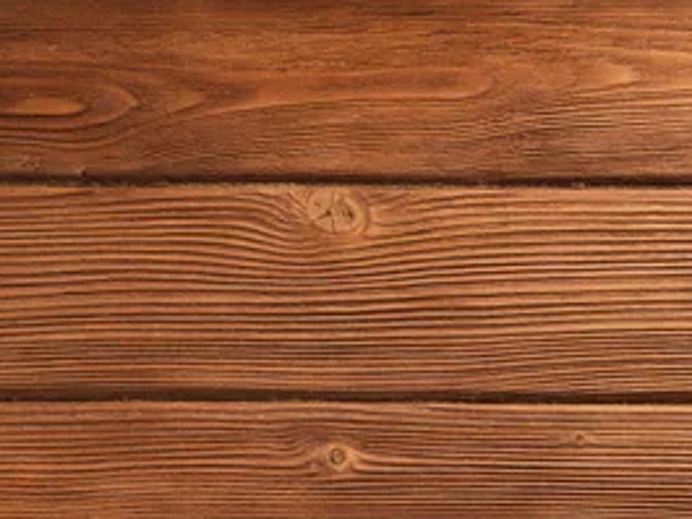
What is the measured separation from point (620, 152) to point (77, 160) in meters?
0.28

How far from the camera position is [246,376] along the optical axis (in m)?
0.72

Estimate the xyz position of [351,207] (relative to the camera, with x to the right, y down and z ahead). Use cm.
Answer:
(0, -3, 76)

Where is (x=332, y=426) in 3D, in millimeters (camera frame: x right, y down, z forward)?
(-6, 79, 713)

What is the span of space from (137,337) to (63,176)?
0.10m

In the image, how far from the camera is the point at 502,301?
2.45ft

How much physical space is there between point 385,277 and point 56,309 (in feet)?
0.53

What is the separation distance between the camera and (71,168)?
764mm

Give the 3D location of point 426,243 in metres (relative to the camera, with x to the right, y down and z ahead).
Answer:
(0.04, -0.01, 0.76)

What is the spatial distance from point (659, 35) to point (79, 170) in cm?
32

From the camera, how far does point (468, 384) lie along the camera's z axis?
2.38ft

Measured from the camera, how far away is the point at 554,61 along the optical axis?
2.63ft

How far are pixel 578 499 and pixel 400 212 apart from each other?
17 centimetres

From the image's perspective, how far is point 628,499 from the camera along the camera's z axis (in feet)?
2.31

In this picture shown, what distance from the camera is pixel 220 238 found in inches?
29.6

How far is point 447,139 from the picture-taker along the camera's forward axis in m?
0.78

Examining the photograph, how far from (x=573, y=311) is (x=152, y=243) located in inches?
8.3

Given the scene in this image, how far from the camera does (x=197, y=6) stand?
0.81 m
